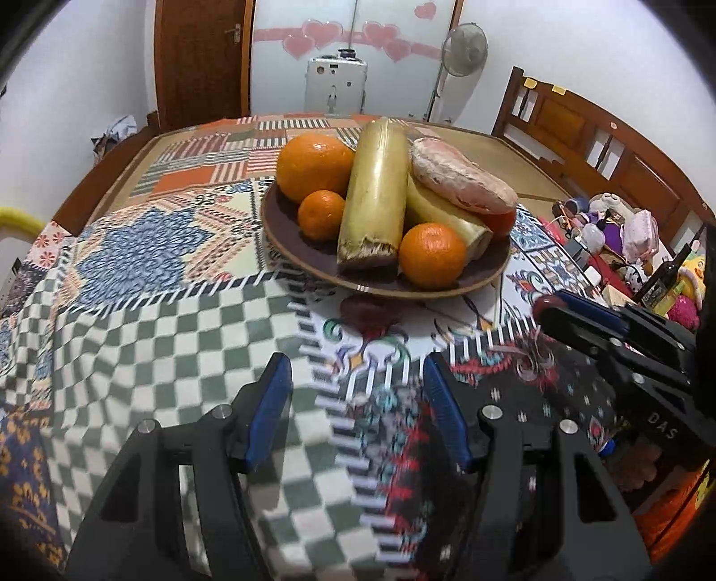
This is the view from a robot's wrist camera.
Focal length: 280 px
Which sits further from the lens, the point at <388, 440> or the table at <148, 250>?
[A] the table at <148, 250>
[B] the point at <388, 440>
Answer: A
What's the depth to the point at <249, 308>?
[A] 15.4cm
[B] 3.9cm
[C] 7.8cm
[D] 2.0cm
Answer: A
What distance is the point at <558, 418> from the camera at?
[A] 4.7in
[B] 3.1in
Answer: A
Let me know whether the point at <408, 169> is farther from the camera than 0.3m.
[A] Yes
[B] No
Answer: B
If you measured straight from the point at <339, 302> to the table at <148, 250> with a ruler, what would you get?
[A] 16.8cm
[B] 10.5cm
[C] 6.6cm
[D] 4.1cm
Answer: A
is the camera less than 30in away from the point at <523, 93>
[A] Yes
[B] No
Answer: B
